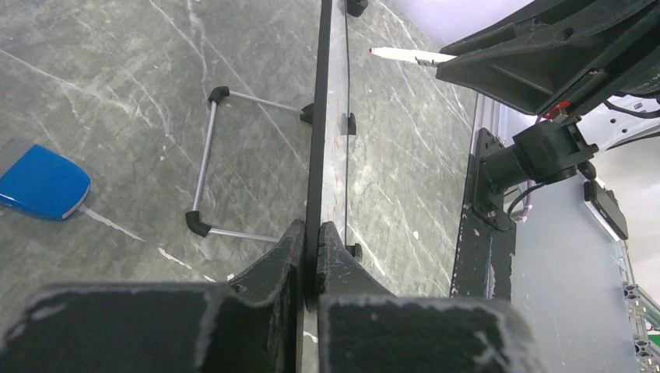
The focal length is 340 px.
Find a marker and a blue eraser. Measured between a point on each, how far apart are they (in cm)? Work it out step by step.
Marker: at (427, 58), depth ≈ 24.5 cm
Blue eraser: at (44, 183), depth ≈ 22.5 cm
Difference in the image plane ≈ 28.0 cm
Depth difference = 24.5 − 22.5 = 2.0 cm
Straight-line distance = √(difference in the image plane² + depth difference²) = √(28.0² + 2.0²) = 28.1 cm
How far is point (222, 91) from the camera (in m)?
0.346
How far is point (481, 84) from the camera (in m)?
0.247
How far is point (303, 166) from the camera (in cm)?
37.5
